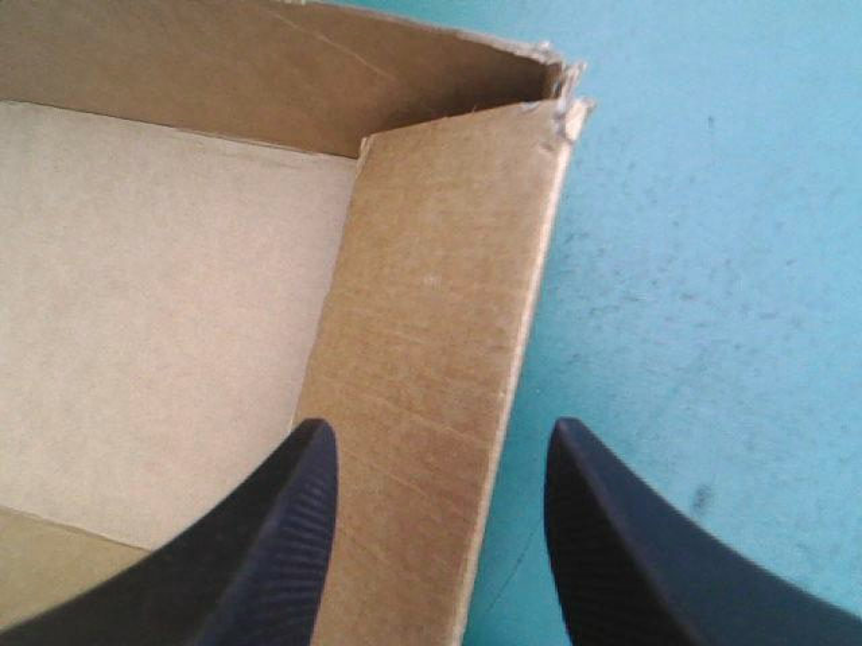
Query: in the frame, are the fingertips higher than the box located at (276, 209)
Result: No.
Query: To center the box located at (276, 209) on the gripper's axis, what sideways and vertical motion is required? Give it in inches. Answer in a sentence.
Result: The alignment correction needed for the box in the tool frame is 2.6 inches to the left and 0.2 inches up.
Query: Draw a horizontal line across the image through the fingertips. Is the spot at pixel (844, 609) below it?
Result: Yes.
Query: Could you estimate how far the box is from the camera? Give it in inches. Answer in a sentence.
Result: Along the camera's viewing axis, the box is 11.2 inches out.
